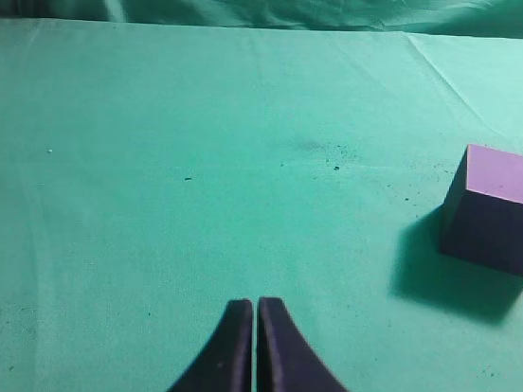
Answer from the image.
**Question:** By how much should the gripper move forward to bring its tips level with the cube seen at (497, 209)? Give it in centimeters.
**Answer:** 18.1 cm

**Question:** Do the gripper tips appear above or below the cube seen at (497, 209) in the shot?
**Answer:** Below

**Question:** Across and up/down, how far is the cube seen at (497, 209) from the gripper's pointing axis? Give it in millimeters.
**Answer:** Right 156 mm, down 34 mm

